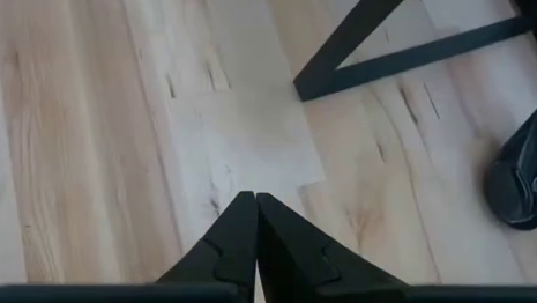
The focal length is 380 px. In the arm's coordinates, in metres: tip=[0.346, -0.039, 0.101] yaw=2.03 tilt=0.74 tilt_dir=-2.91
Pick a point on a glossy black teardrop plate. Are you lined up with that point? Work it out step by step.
Glossy black teardrop plate: at (521, 180)
Going straight down, the gripper lands at: (202, 243)
Offset right in the image ≈ 0.212 m
Offset up in the image ≈ 0.043 m
Image right, in the arm's axes = (cos(yaw), sin(yaw)) = (cos(2.03), sin(2.03)) = (-0.443, 0.896)
Image up, in the arm's axes = (-sin(yaw), cos(yaw)) = (-0.896, -0.443)
Move = offset right * image right + offset up * image up = 0.212 * (-0.443, 0.896) + 0.043 * (-0.896, -0.443) = (-0.132, 0.171) m
New position = tip + move = (0.346, -0.039) + (-0.132, 0.171) = (0.214, 0.132) m
Distance to move = sqrt((-0.132)^2 + 0.171^2) = 0.216 m
Lined up (within 0.02 m)? 0.216 >= 0.02, so no
